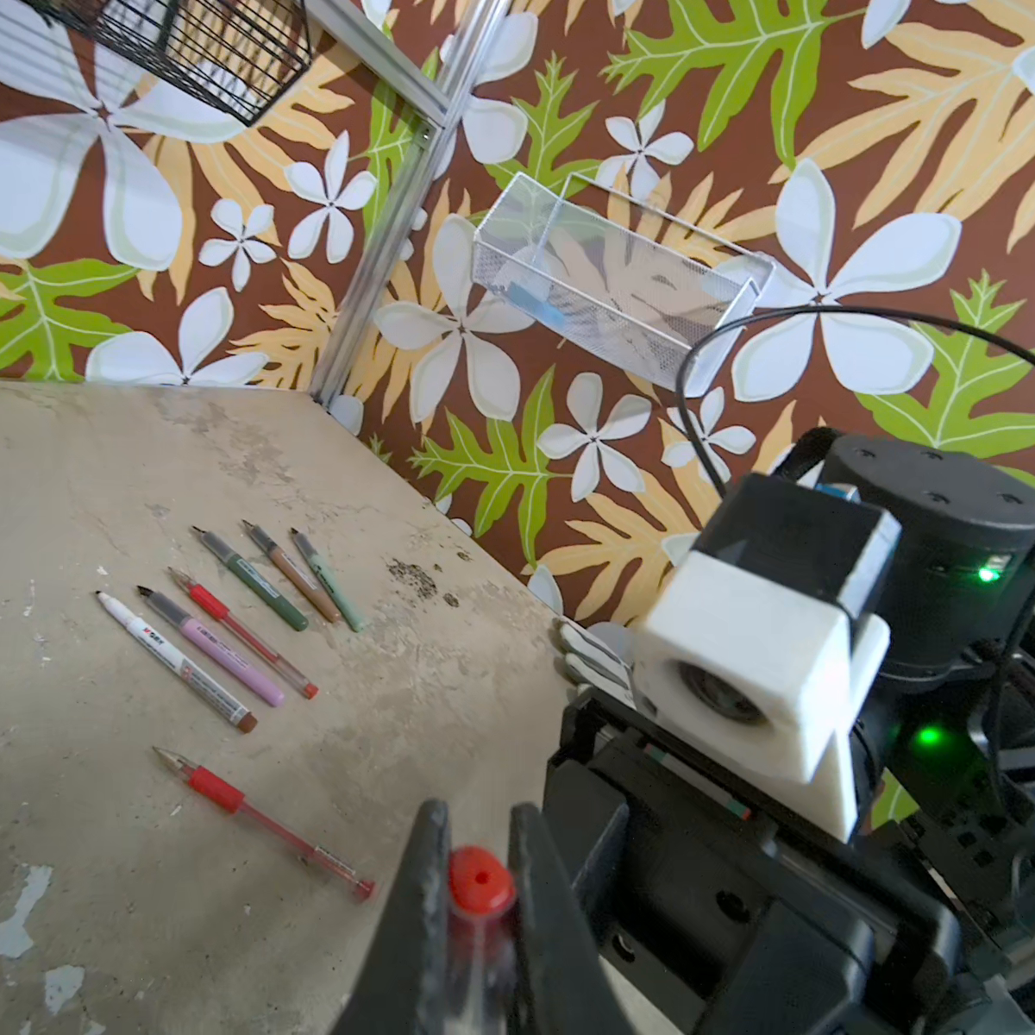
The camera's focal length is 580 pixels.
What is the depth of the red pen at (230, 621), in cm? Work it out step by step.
Physical size ≈ 13.7 cm
Edges: (168, 568), (315, 693)
Size in the image = √((315 − 168)² + (693 − 568)²) = 193 px
Distance from the camera = focal length × physical size ÷ size in the image = 580 × 13.7 ÷ 193 = 41.2 cm
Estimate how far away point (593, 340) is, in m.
0.59
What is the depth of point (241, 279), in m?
0.67
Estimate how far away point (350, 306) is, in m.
0.83
